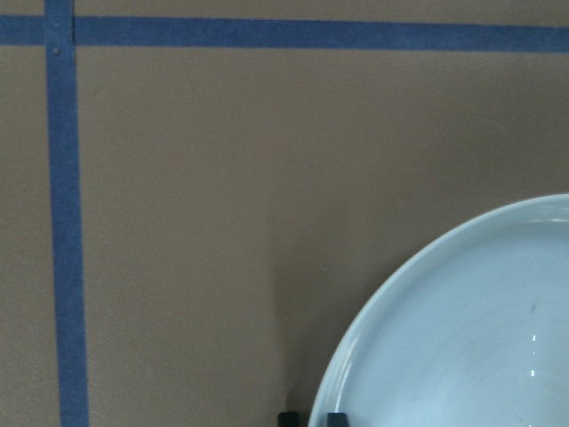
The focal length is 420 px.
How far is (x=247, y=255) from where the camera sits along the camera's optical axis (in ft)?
0.55

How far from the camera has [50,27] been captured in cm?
15.6

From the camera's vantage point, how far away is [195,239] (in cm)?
16.6

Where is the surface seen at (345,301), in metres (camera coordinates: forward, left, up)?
(0.174, -0.025, -0.033)

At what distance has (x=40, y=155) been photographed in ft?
0.52

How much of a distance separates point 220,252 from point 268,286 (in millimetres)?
24

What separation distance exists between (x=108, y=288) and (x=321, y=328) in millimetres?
86

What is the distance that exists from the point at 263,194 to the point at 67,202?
0.07 metres

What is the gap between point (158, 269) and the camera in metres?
0.17

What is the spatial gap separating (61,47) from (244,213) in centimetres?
9.3

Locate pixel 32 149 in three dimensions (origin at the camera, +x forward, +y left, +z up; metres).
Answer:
(0.158, 0.095, 0.027)

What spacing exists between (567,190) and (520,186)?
0.076 ft

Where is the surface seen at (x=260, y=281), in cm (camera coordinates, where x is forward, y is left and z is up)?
(17.0, 1.0, -2.4)

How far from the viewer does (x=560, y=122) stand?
0.18m

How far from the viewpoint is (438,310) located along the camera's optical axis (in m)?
0.17

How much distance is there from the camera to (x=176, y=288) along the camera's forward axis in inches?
6.55

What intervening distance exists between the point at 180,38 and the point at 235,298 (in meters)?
0.10

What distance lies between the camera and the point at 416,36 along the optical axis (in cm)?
17.1
